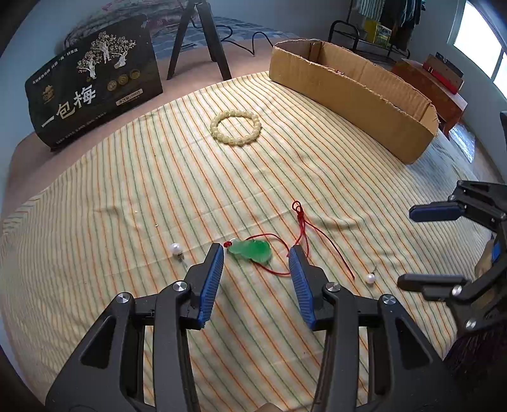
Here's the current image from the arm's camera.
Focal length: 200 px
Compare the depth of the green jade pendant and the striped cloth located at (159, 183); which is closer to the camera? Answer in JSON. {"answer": "green jade pendant"}
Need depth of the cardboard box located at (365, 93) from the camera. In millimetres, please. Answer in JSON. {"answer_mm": 176}
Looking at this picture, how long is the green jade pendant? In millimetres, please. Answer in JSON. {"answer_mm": 30}
